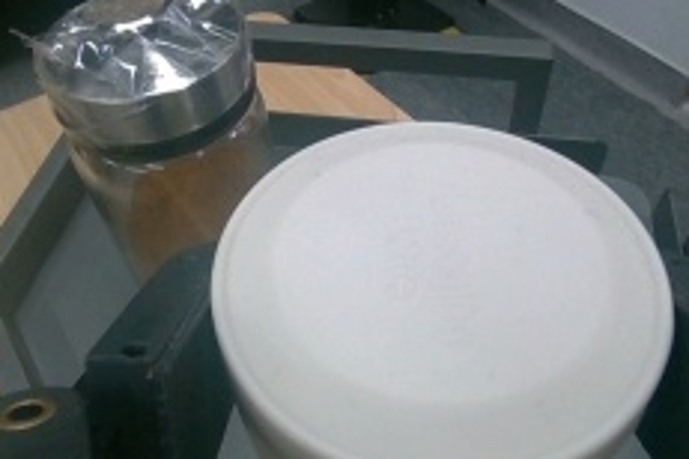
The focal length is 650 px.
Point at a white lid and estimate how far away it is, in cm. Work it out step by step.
Position in the image: (442, 302)
Edge pixels: (243, 408), (660, 263)
Apparent size = √((660 - 243)² + (408 - 263)²) = 441 px
Real size ≈ 5.6 cm
Depth = focal length × real size / apparent size = 650 × 5.6 / 441 = 8.3 cm
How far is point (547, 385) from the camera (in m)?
0.074
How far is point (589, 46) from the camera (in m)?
1.739
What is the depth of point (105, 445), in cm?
7.3
